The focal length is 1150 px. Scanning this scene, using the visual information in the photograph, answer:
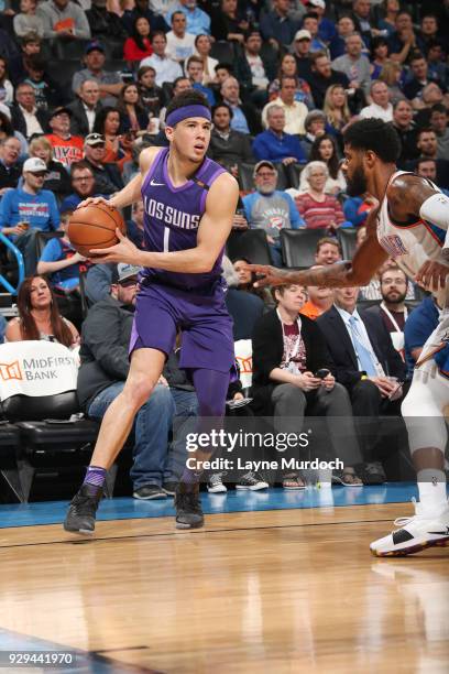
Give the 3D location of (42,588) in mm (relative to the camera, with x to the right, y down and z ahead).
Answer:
(-679, 937, 4293)

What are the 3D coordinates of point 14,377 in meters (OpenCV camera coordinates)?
(-1.40, 0.27, 7.67)

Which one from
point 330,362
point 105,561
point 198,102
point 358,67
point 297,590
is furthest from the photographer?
point 358,67

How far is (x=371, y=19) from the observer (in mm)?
17516

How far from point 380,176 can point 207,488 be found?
131 inches

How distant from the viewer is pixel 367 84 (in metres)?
15.6

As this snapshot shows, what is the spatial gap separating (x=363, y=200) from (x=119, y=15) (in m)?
4.43

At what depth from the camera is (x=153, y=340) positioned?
18.5 feet

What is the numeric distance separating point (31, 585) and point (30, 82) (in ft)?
29.7

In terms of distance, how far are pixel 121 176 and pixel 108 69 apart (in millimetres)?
2765

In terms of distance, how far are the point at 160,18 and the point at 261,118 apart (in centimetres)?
194

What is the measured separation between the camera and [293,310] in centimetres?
829

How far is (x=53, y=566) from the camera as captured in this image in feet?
15.7

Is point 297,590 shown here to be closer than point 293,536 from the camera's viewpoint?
Yes

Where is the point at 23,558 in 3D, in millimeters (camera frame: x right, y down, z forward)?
(-877, 968, 5027)

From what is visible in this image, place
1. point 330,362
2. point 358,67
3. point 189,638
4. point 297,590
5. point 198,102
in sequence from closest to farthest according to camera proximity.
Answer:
point 189,638 → point 297,590 → point 198,102 → point 330,362 → point 358,67

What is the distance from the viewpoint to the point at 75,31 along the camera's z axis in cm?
1388

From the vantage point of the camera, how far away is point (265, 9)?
634 inches

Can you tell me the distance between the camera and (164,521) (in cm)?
623

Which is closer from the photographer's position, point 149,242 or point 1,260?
point 149,242

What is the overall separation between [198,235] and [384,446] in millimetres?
3340

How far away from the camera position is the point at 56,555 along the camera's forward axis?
200 inches

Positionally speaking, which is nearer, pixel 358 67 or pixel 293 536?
pixel 293 536
